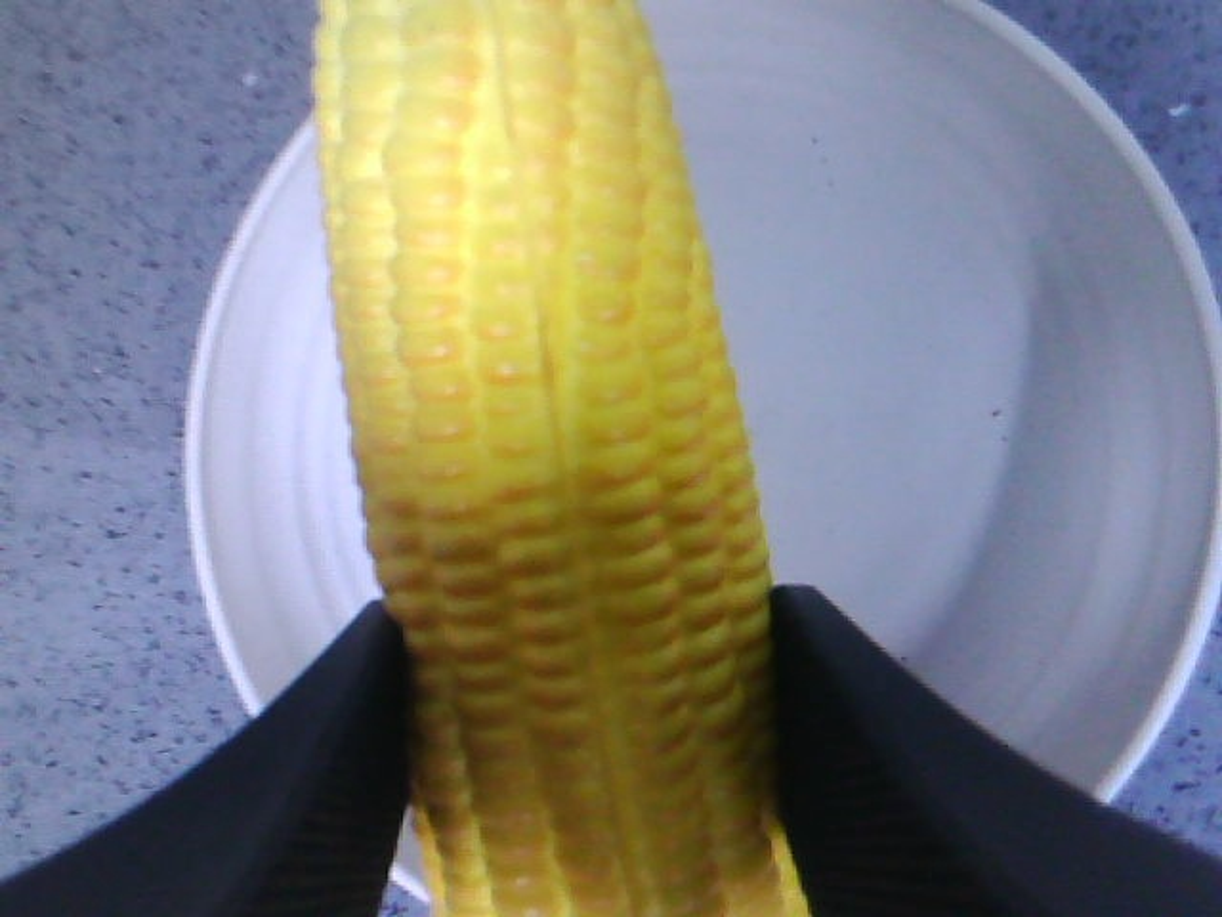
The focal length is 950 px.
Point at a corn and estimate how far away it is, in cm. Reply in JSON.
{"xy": [548, 440], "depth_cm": 9.3}
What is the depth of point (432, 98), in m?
0.093
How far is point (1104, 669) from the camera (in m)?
0.159
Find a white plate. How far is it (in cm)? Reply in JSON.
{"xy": [969, 300], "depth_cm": 17.1}
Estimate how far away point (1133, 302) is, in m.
0.161
